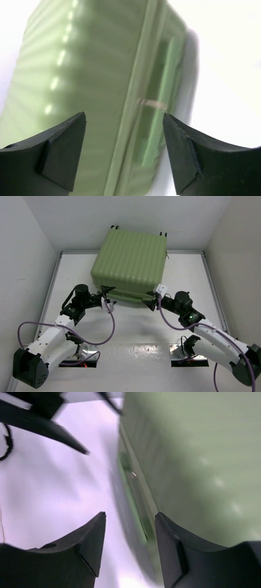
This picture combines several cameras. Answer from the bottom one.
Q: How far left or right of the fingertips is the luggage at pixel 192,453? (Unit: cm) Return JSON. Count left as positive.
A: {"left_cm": -7.3}
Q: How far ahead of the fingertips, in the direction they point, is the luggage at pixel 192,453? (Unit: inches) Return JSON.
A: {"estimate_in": 3.0}
